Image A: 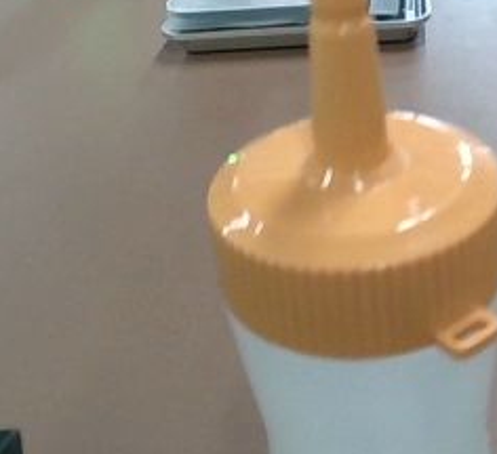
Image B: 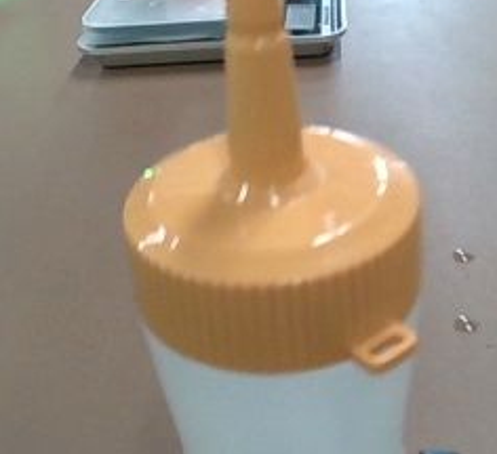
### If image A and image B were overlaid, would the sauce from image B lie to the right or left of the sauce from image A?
left

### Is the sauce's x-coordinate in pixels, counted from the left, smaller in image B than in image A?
yes

